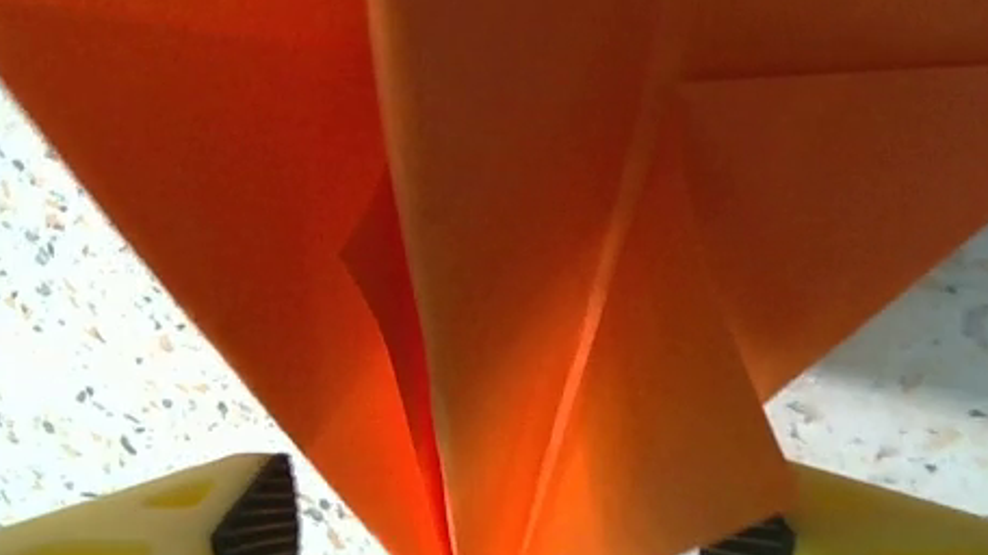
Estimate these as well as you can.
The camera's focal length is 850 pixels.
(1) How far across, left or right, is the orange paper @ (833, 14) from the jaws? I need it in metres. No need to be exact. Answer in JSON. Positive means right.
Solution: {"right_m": 0.03}
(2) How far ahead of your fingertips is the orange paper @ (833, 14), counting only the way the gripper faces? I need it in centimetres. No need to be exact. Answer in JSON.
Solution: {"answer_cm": 2}
